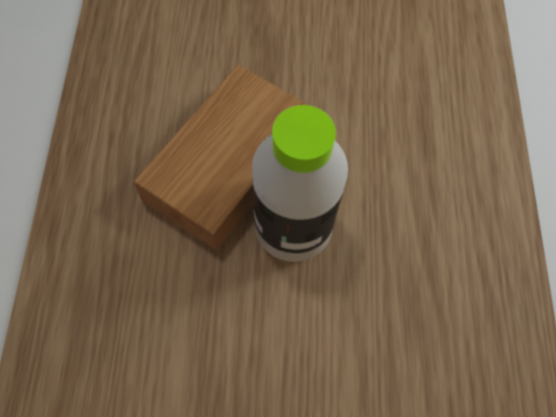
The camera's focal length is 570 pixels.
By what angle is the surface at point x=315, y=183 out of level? 61°.
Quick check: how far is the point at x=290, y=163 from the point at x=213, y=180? 9.4 centimetres.
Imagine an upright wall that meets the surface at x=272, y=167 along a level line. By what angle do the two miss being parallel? 29°.
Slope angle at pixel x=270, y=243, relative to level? 90°.
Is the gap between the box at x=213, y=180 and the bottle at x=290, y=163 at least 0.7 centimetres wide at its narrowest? No.
